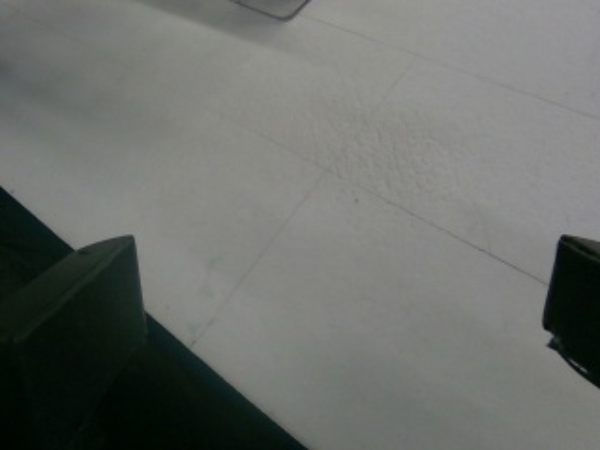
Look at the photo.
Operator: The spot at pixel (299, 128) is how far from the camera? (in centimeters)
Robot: 22.9 cm
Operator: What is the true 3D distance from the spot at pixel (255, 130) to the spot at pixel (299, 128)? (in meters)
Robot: 0.025 m
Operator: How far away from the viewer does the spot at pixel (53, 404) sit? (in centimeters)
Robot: 6.1 cm
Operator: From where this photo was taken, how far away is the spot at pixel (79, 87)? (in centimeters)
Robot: 27.5 cm
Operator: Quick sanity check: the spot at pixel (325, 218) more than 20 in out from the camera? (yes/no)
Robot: No
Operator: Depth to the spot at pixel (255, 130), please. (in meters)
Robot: 0.233 m
